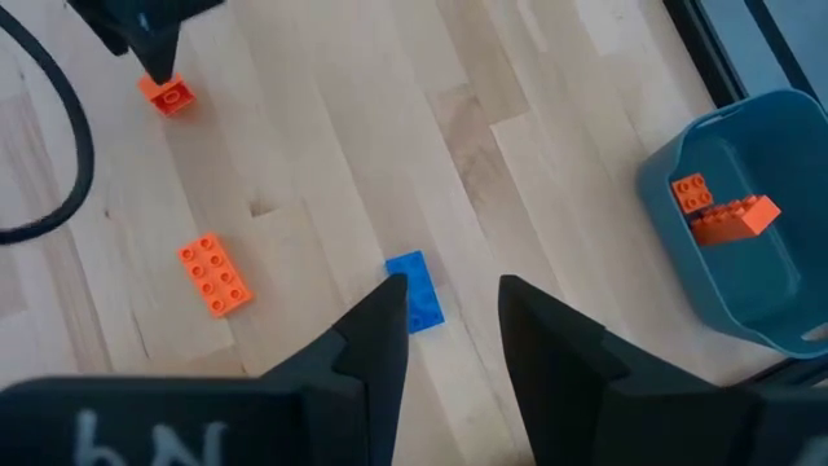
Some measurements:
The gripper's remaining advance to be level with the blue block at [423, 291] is 220 mm.
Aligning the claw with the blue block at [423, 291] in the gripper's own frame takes 1 mm to the right and 115 mm down.
